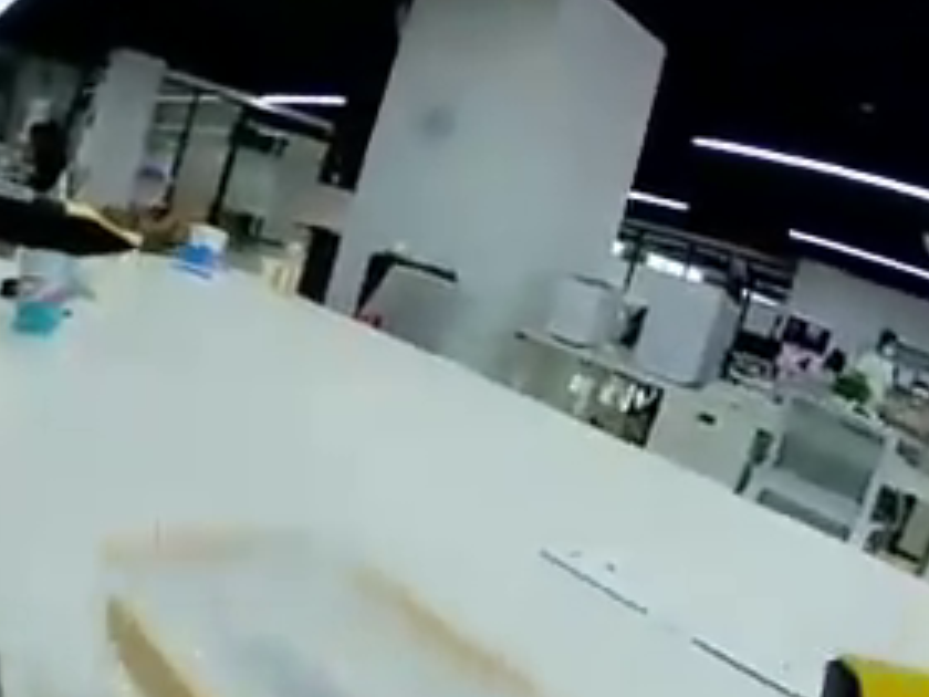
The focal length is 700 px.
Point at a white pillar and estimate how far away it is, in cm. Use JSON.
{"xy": [509, 137], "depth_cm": 323.0}
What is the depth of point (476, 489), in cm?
76.2
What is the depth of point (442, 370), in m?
1.454
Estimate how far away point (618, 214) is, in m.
3.833
